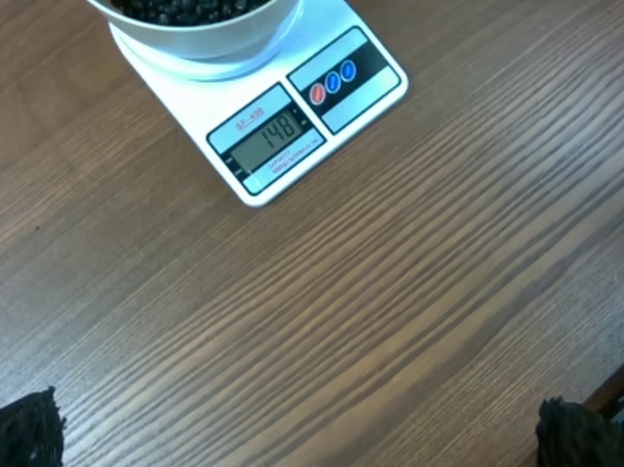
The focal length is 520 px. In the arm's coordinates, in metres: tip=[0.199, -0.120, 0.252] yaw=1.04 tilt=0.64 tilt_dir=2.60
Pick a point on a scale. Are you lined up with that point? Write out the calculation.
Scale: pixel (277, 130)
Where the gripper would land if lowered vertically: (308, 360)
Error right in the image ≈ -0.023 m
Error up in the image ≈ 0.159 m
Image right, in the arm's axes = (cos(yaw), sin(yaw)) = (cos(1.04), sin(1.04)) = (0.506, 0.862)
Image up, in the arm's axes = (-sin(yaw), cos(yaw)) = (-0.862, 0.506)
Move = error right × image right + error up × image up = -0.023 × (0.506, 0.862) + 0.159 × (-0.862, 0.506) = (-0.149, 0.061) m
Goal = tip + move = (0.199, -0.120) + (-0.149, 0.061) = (0.050, -0.059) m
Distance to move = √((-0.149)² + 0.061²) = 0.161 m
Lined up (within 0.02 m)? 0.161 ≥ 0.02, so no
